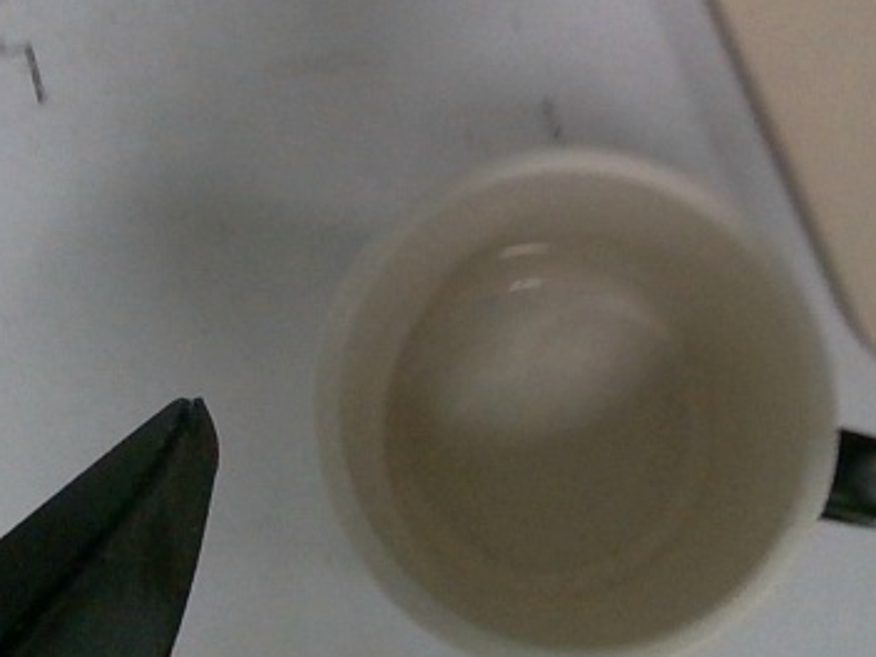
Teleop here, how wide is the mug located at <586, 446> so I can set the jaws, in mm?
94

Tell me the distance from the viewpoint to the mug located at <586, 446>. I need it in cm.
25.8

